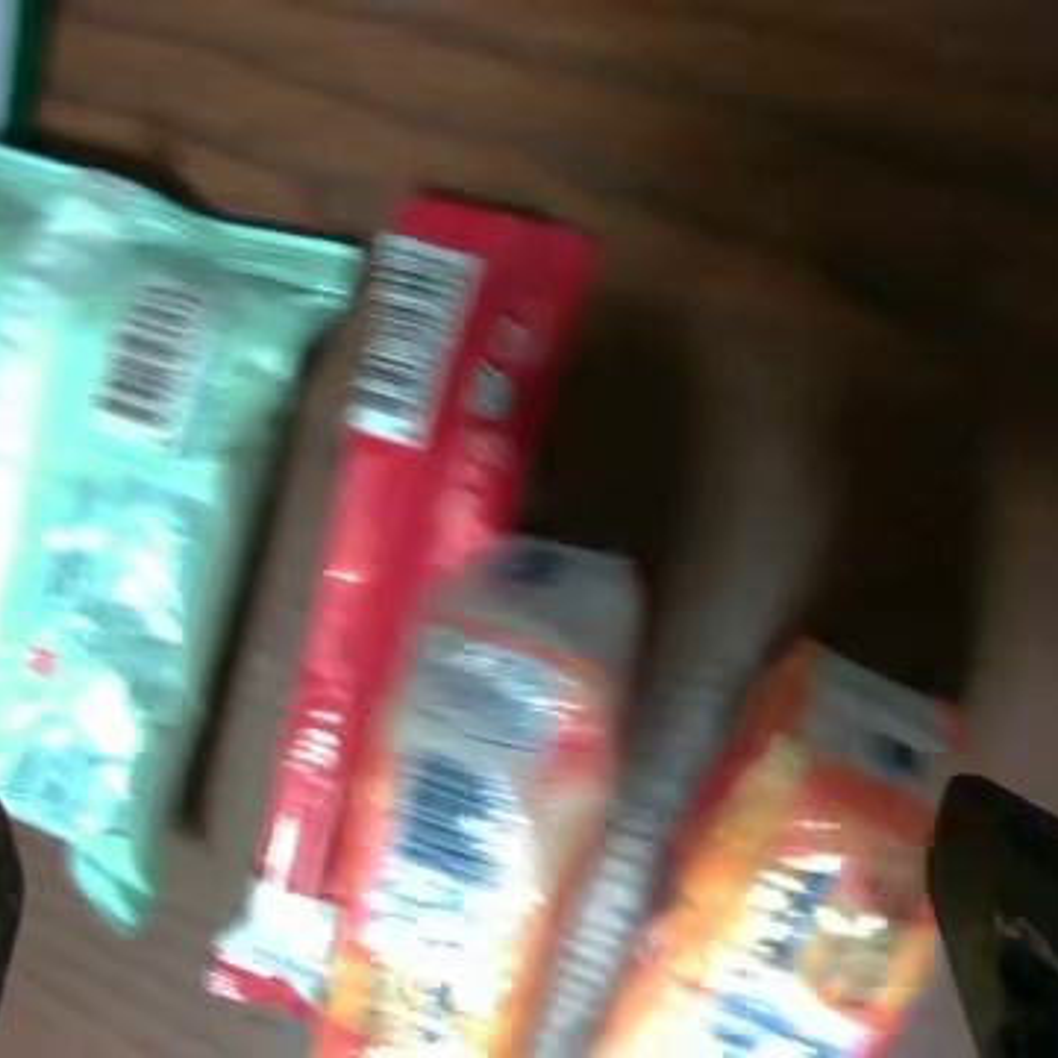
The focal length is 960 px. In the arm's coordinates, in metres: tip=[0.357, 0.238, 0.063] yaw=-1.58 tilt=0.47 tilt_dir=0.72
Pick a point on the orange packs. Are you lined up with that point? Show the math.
Orange packs: pixel (480, 794)
Going straight down, the gripper lands at: (509, 803)
Error right in the image: about -0.004 m
Error up in the image: about 0.001 m
Image right, in the arm's axes = (cos(yaw), sin(yaw)) = (cos(-1.58), sin(-1.58)) = (-0.009, -1.000)
Image up, in the arm's axes = (-sin(yaw), cos(yaw)) = (1.000, -0.009)
Move = error right * image right + error up * image up = -0.004 * (-0.009, -1.000) + 0.001 * (1.000, -0.009) = (0.001, 0.004) m
New position = tip + move = (0.357, 0.238) + (0.001, 0.004) = (0.358, 0.242) m
Length of the move = sqrt(0.001^2 + 0.004^2) = 0.004 m
Lined up (within 0.02 m)? 0.004 < 0.02, so yes
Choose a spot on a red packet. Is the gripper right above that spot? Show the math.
Red packet: pixel (404, 530)
Going straight down, the gripper lands at: (509, 803)
Error right in the image: about -0.030 m
Error up in the image: about 0.029 m
Image right, in the arm's axes = (cos(yaw), sin(yaw)) = (cos(-1.58), sin(-1.58)) = (-0.009, -1.000)
Image up, in the arm's axes = (-sin(yaw), cos(yaw)) = (1.000, -0.009)
Move = error right * image right + error up * image up = -0.030 * (-0.009, -1.000) + 0.029 * (1.000, -0.009) = (0.029, 0.030) m
New position = tip + move = (0.357, 0.238) + (0.029, 0.030) = (0.386, 0.268) m
Length of the move = sqrt(0.029^2 + 0.030^2) = 0.042 m
Lined up (within 0.02 m)? 0.042 >= 0.02, so no
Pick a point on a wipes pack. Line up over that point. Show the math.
Wipes pack: pixel (83, 504)
Going straight down, the gripper lands at: (509, 803)
Error right in the image: about -0.084 m
Error up in the image: about 0.032 m
Image right, in the arm's axes = (cos(yaw), sin(yaw)) = (cos(-1.58), sin(-1.58)) = (-0.009, -1.000)
Image up, in the arm's axes = (-sin(yaw), cos(yaw)) = (1.000, -0.009)
Move = error right * image right + error up * image up = -0.084 * (-0.009, -1.000) + 0.032 * (1.000, -0.009) = (0.033, 0.084) m
New position = tip + move = (0.357, 0.238) + (0.033, 0.084) = (0.390, 0.322) m
Length of the move = sqrt(0.033^2 + 0.084^2) = 0.090 m
Lined up to begin with (within 0.02 m)? 0.090 >= 0.02, so no
